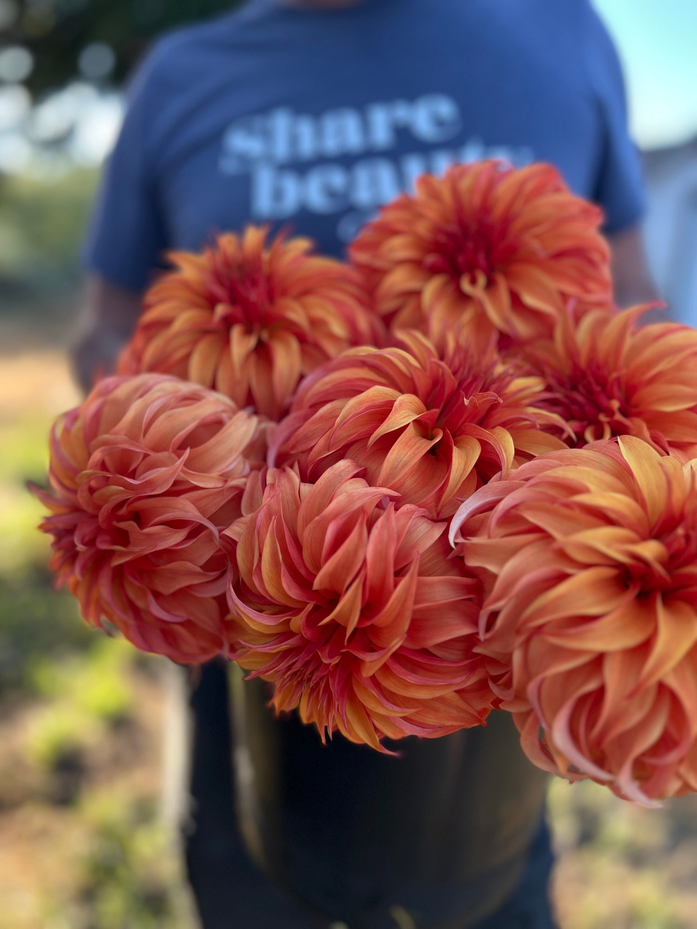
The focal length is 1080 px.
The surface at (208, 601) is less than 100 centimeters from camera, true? yes
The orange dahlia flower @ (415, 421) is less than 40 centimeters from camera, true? no
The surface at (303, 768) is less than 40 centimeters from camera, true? no
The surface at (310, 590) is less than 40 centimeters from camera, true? no
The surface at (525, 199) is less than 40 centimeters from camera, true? no
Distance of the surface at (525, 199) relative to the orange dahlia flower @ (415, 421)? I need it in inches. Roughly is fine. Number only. 9
